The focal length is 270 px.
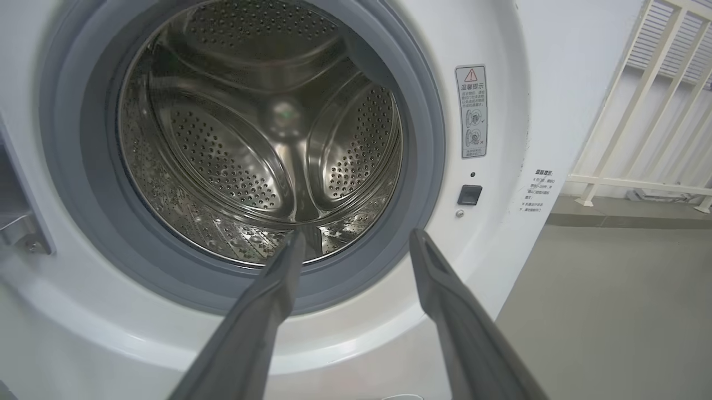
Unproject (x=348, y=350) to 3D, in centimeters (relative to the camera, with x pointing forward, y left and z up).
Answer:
(33.8, 0.9, -19.8)

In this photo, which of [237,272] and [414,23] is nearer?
[414,23]

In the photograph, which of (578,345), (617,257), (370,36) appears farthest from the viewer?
(617,257)

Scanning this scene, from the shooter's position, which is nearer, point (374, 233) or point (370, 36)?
point (370, 36)

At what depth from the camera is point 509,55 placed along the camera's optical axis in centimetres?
21.2

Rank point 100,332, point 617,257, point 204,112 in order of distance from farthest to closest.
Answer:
point 617,257 → point 204,112 → point 100,332

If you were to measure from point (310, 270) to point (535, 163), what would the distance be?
266mm

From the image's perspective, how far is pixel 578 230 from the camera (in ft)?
4.149

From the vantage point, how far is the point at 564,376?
23.39 inches

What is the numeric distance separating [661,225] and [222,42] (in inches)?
82.96

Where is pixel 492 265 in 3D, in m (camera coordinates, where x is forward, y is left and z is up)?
(0.304, -0.153, -0.081)

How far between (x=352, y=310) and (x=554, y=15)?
342mm

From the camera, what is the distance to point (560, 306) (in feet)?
2.655

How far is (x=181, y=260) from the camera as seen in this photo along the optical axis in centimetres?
29.7

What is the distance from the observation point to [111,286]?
254mm

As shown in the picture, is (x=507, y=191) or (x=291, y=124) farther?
(x=291, y=124)

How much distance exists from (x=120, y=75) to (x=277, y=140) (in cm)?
34.9

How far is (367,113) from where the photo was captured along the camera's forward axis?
0.543 meters

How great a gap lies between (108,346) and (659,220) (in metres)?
2.149

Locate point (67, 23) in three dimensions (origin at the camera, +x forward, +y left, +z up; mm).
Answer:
(160, 185, 109)

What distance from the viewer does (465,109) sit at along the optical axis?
9.25 inches

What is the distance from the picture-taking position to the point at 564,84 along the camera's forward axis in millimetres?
222

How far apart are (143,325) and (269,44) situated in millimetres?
437
